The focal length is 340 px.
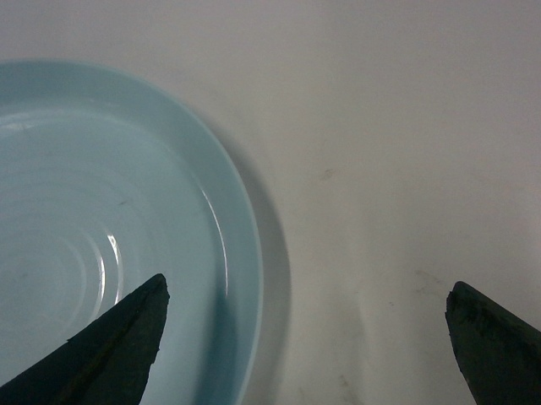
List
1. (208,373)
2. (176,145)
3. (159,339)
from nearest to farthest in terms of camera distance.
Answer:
(159,339)
(208,373)
(176,145)

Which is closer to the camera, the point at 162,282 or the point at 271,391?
the point at 162,282

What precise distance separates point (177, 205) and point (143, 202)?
0.047ft

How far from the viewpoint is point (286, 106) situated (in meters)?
0.162

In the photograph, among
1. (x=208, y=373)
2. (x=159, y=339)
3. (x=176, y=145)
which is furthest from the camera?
(x=176, y=145)

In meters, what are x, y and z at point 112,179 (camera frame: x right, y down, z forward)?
(-0.069, -0.013, 0.144)

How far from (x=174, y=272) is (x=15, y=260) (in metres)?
0.063

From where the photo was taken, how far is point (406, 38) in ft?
0.587

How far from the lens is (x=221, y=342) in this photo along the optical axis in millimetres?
126

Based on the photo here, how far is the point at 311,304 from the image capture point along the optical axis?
0.445 ft

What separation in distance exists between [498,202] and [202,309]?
0.138m

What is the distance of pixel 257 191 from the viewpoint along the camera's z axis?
14.7 cm

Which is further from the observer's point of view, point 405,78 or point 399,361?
point 405,78

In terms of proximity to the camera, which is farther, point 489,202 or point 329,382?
point 489,202

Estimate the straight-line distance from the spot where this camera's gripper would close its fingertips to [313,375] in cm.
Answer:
4.9

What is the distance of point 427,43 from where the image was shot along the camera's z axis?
17.9 cm

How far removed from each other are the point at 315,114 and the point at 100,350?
0.433 feet

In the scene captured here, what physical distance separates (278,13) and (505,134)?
131mm

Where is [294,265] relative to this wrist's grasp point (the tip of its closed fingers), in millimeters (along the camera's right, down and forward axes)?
(-1, 0, 38)

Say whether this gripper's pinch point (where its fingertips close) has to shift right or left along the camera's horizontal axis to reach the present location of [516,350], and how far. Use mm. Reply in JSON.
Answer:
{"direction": "right", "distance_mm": 44}

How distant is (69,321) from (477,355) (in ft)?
0.443

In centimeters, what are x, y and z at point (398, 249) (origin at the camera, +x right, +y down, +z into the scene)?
(5.3, 1.7, 14.4)

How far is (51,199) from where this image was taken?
0.141m

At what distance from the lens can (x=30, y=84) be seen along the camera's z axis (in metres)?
0.156

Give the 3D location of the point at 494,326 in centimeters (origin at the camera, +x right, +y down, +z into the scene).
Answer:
(5.2, 2.8, 7.9)

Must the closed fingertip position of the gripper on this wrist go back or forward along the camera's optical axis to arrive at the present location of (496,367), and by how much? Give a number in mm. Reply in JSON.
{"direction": "back", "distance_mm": 22}

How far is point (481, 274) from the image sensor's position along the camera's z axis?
0.468 ft
